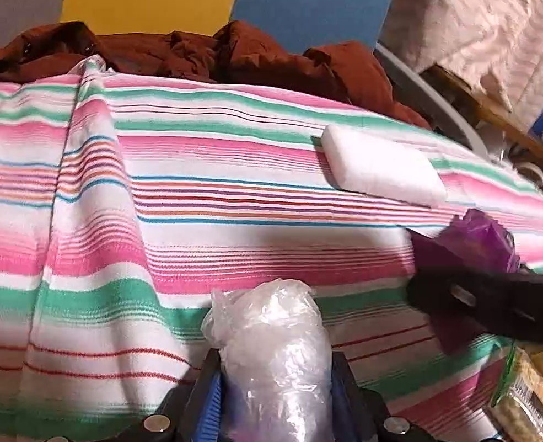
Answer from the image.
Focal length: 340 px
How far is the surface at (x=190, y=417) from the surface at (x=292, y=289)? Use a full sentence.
The 3D distance between the surface at (x=190, y=417) and the surface at (x=292, y=289) comes to 5.5 cm.
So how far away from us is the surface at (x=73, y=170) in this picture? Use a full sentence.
From where the picture was taken, the surface at (x=73, y=170) is about 14.3 cm away.
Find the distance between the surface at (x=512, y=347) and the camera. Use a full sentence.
The image puts the surface at (x=512, y=347) at a depth of 16.4 cm.
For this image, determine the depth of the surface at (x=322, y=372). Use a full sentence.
The estimated depth of the surface at (x=322, y=372) from the camera is 9.5 cm.
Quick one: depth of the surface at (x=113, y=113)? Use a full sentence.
The surface at (x=113, y=113) appears at a camera distance of 20.0 cm.
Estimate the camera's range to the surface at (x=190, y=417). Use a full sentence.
The distance between the camera and the surface at (x=190, y=417) comes out to 7.0 cm.
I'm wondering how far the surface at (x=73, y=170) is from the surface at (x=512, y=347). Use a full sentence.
Going straight from the surface at (x=512, y=347) to the surface at (x=73, y=170) covers 27.0 cm.
